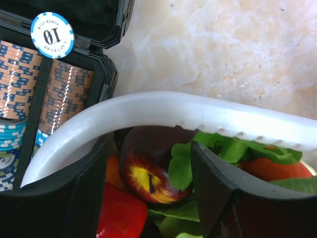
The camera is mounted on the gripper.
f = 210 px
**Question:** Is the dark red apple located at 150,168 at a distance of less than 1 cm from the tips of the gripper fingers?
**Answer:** No.

